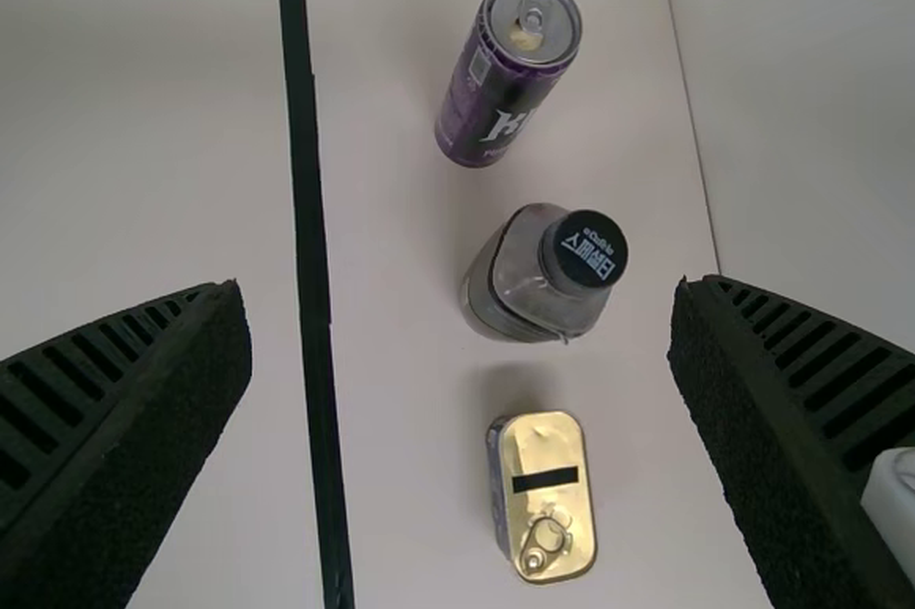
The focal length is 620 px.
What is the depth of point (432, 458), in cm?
40.9
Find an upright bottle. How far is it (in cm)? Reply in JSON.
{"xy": [544, 274], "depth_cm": 29.8}
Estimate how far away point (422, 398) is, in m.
0.42
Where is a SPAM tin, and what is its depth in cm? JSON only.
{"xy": [544, 494], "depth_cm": 37.9}
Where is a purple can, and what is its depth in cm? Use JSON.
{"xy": [501, 74], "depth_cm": 32.8}
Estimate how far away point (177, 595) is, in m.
0.36
